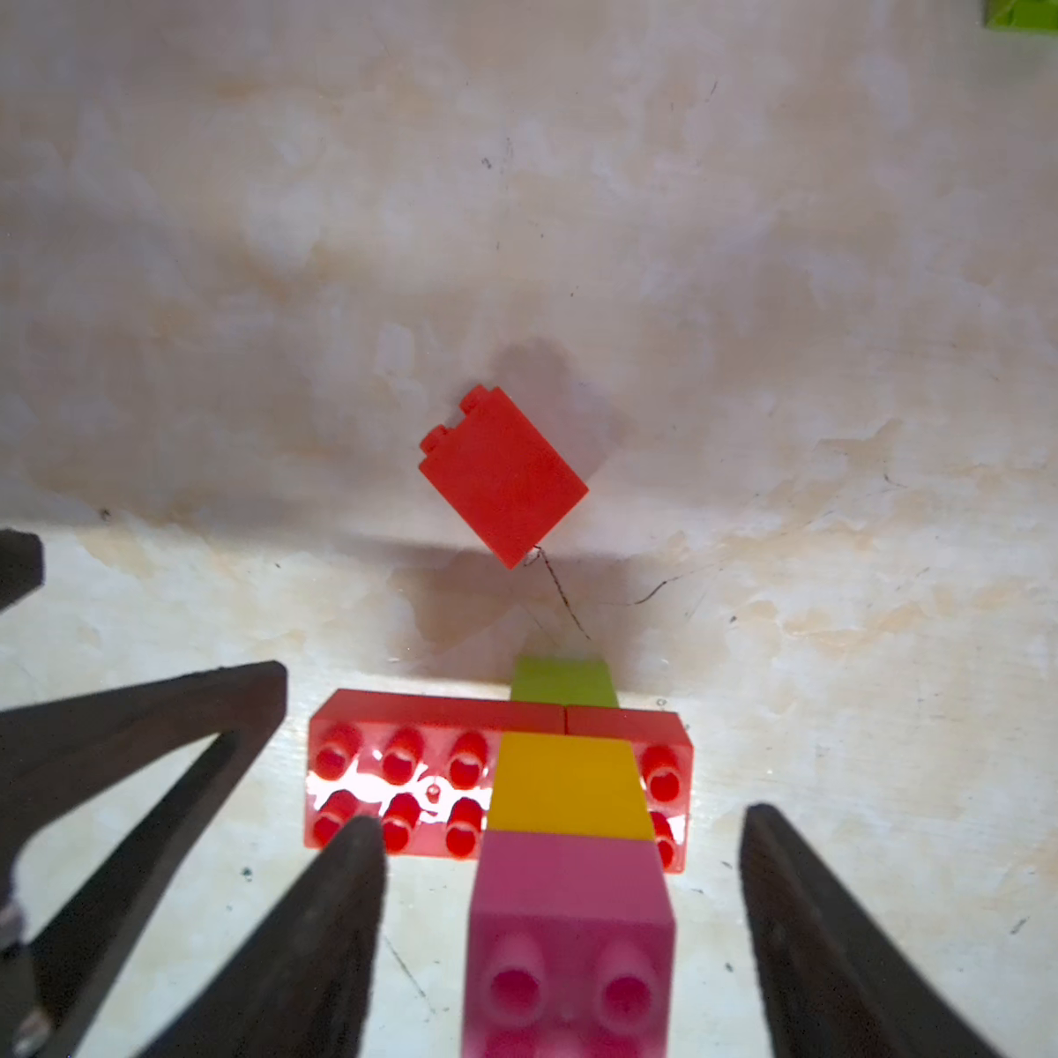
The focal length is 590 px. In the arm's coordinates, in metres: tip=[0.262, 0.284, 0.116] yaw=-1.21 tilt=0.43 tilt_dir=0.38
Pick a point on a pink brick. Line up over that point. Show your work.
Pink brick: pixel (565, 908)
Spot straight below the gripper: (566, 763)
Offset right in the image ≈ 0.000 m
Offset up in the image ≈ -0.005 m
Image right, in the arm's axes = (cos(yaw), sin(yaw)) = (cos(-1.21), sin(-1.21)) = (0.353, -0.936)
Image up, in the arm's axes = (-sin(yaw), cos(yaw)) = (0.936, 0.353)
Move = offset right × image right + offset up × image up = 0.000 × (0.353, -0.936) + (-0.005) × (0.936, 0.353) = (-0.005, -0.002) m
Goal = tip + move = (0.262, 0.284) + (-0.005, -0.002) = (0.257, 0.282) m
Length of the move = √((-0.005)² + (-0.002)²) = 0.005 m
Lined up already (within 0.02 m)? 0.005 < 0.02, so yes
